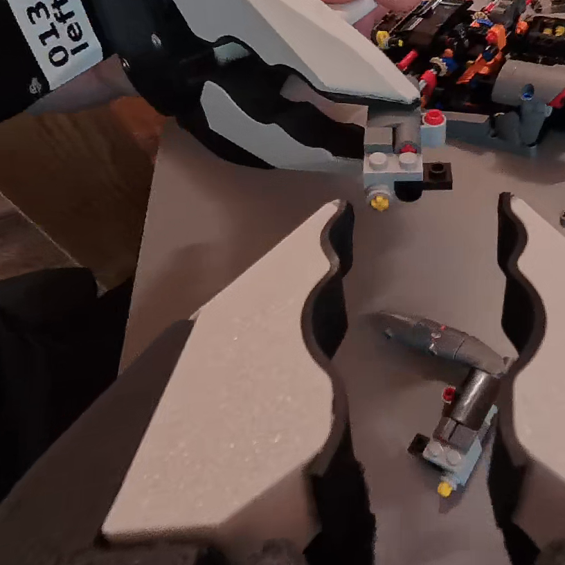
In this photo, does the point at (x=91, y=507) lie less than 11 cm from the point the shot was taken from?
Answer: Yes
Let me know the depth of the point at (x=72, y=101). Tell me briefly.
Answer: Along the camera's viewing axis, the point at (x=72, y=101) is 44.2 cm out.
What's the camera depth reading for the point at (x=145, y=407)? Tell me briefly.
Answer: The point at (x=145, y=407) appears at a camera distance of 8.5 cm.
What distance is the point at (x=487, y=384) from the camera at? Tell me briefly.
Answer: In camera coordinates, the point at (x=487, y=384) has a depth of 21.0 cm.
